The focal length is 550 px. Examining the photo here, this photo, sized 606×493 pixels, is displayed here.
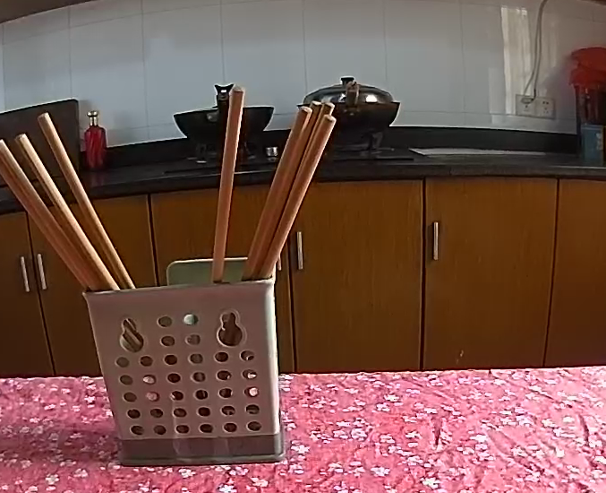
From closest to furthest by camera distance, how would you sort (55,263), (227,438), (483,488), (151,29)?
(483,488)
(227,438)
(55,263)
(151,29)

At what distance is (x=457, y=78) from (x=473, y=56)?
4.48 inches

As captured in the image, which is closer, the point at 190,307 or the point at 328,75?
the point at 190,307

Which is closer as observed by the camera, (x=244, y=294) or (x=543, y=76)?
(x=244, y=294)

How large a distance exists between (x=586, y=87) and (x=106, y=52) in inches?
72.03

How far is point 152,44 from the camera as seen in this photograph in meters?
1.951

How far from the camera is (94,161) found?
1943mm

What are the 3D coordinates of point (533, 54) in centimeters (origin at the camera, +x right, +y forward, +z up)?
(89.6, 198.2, 79.8)

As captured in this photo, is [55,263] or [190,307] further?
[55,263]

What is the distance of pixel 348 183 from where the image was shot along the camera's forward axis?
1505mm

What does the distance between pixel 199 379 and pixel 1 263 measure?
140.8 centimetres

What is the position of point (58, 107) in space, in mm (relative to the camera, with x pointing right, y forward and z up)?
(-922, 1931, 563)

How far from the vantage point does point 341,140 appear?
1737mm

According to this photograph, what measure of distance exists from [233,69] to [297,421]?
5.734ft

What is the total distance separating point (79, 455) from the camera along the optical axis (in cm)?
40.4

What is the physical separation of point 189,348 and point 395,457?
17.5 cm

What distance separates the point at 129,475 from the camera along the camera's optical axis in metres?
0.378

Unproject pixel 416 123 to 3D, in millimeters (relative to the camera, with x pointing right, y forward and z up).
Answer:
(421, 2031, 474)

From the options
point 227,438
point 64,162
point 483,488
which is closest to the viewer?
point 64,162

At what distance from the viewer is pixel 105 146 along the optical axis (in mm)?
1952

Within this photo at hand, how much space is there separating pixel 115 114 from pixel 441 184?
1.241 metres

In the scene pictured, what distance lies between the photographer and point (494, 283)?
1.576m

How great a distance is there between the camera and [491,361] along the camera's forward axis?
163.2 cm
